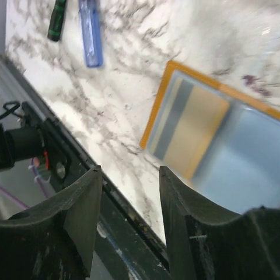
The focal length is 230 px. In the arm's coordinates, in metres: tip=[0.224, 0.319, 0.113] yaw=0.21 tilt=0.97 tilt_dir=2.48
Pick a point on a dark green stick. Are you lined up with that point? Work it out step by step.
Dark green stick: at (56, 20)
Where the gripper would land if lowered vertically: (197, 149)
Gap right in the picture ≈ -0.229 m
Gap up in the picture ≈ 0.161 m
Picture right, in the arm's axes = (cos(yaw), sin(yaw)) = (cos(0.21), sin(0.21)) = (0.978, 0.208)
Picture up, in the arm's axes = (-sin(yaw), cos(yaw)) = (-0.208, 0.978)
Move = gap right × picture right + gap up × picture up = -0.229 × (0.978, 0.208) + 0.161 × (-0.208, 0.978) = (-0.257, 0.110) m
Target = tip + move = (0.224, 0.319) + (-0.257, 0.110) = (-0.033, 0.429) m
Distance to move = √((-0.257)² + 0.110²) = 0.280 m
Lined up (within 0.02 m)? 0.280 ≥ 0.02, so no
